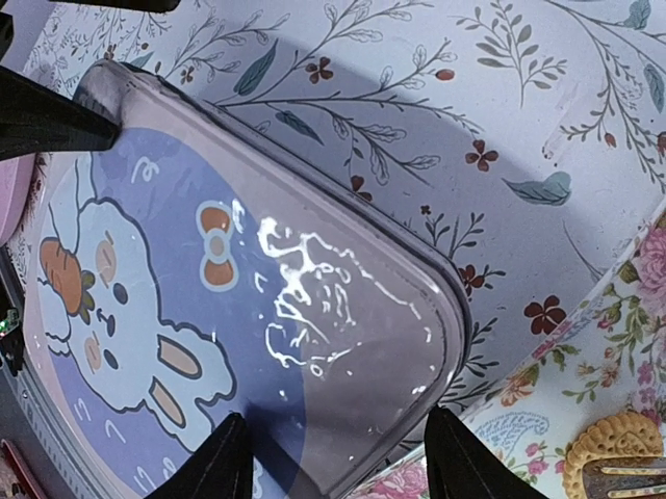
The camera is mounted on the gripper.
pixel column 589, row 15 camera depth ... 11 cm
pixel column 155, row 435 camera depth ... 11 cm
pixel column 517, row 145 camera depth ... 12 cm
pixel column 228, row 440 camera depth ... 8 cm
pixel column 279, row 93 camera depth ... 16 cm
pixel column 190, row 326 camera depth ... 10 cm
